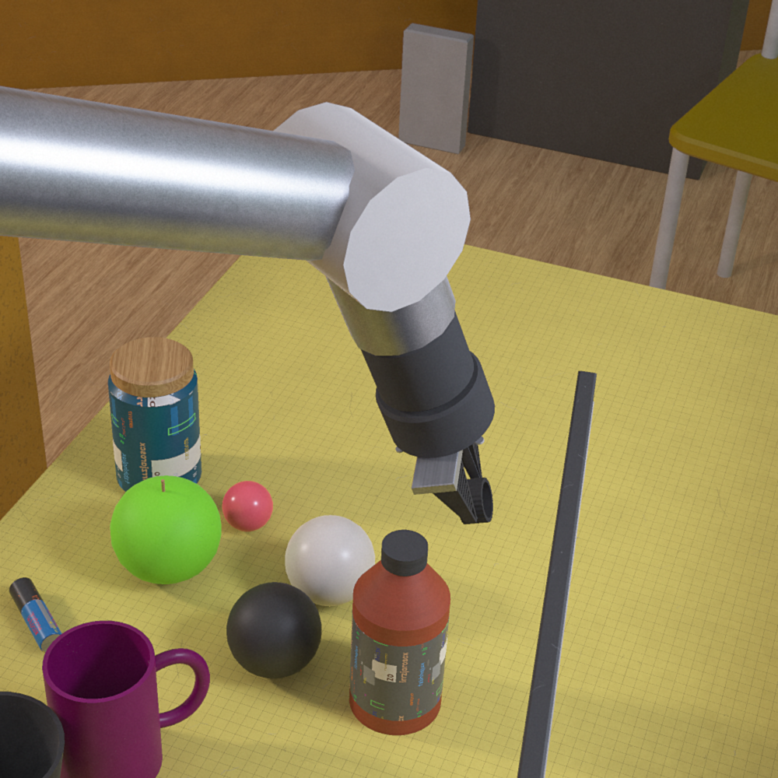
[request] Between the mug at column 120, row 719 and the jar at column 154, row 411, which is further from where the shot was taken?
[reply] The jar.
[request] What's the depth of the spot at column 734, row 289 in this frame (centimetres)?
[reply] 285.0 centimeters.
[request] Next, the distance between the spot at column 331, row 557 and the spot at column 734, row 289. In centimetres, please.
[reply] 195.9 centimeters.
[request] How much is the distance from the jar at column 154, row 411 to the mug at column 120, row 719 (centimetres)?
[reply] 28.7 centimeters.
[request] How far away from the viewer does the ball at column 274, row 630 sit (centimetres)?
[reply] 99.2 centimeters.
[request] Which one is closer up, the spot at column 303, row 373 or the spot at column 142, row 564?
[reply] The spot at column 142, row 564.
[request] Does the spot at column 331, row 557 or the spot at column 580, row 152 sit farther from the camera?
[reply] The spot at column 580, row 152.
